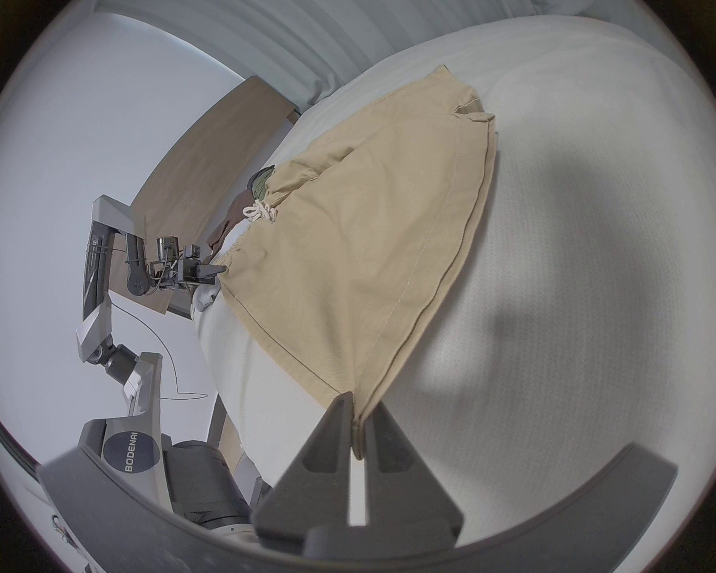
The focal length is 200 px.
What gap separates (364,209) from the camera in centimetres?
16.3

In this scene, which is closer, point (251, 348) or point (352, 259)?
point (352, 259)

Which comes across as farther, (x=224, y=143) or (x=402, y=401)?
(x=224, y=143)

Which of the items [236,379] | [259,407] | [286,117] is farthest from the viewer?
[286,117]

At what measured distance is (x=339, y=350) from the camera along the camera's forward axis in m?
0.136

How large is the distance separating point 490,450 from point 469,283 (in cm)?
8.6

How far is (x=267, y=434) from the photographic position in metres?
0.158

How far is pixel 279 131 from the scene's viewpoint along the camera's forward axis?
1.047 meters

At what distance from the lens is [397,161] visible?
155mm

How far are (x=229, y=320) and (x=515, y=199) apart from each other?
0.415 meters

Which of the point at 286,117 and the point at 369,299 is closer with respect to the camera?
the point at 369,299

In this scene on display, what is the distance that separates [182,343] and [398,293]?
1.172 meters

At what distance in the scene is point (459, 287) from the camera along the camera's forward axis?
0.105 m

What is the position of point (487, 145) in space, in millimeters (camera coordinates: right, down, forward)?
(95, -103, 113)

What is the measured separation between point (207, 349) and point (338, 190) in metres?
0.440

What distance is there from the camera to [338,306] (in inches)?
5.98

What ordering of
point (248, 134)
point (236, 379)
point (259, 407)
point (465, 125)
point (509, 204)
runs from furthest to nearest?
point (248, 134)
point (236, 379)
point (259, 407)
point (465, 125)
point (509, 204)

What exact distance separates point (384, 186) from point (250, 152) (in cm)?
122.8

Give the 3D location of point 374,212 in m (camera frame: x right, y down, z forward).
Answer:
(0.014, -0.059, 0.155)

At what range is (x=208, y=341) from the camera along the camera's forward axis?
1.241ft

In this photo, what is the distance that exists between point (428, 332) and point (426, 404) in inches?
1.57

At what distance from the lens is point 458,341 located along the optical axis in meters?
0.096

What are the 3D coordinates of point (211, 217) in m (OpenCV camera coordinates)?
(-0.740, -0.355, 0.845)
